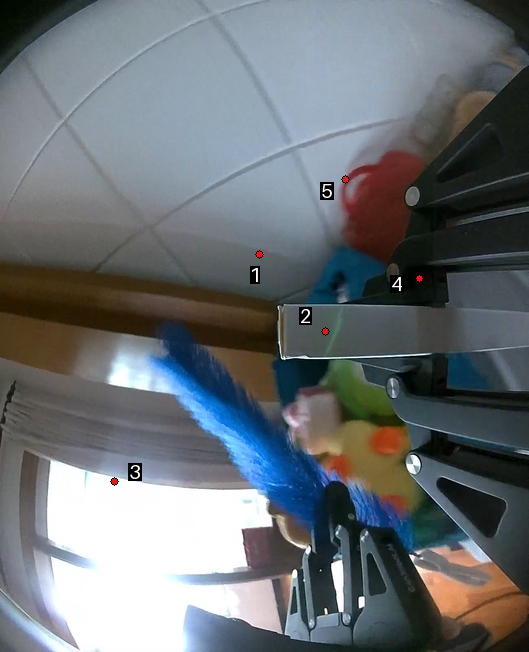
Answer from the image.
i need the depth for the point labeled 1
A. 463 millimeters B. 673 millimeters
B. 673 millimeters

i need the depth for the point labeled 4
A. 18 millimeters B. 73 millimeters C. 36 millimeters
B. 73 millimeters

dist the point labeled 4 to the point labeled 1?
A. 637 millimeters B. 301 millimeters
A. 637 millimeters

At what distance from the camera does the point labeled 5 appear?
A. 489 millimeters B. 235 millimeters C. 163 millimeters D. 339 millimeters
A. 489 millimeters

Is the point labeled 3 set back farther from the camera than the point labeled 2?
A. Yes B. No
A. Yes

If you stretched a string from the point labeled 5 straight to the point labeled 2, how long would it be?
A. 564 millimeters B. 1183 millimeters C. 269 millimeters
A. 564 millimeters

